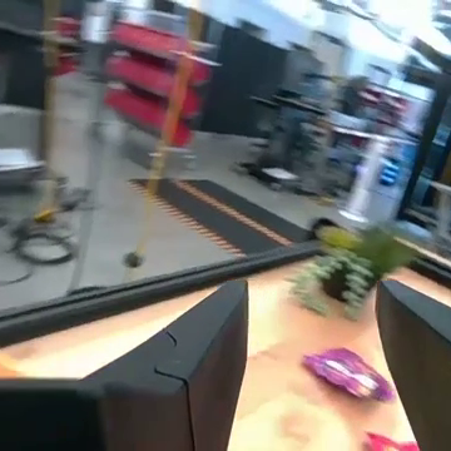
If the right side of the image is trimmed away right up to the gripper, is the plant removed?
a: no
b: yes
b

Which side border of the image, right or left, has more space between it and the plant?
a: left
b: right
a

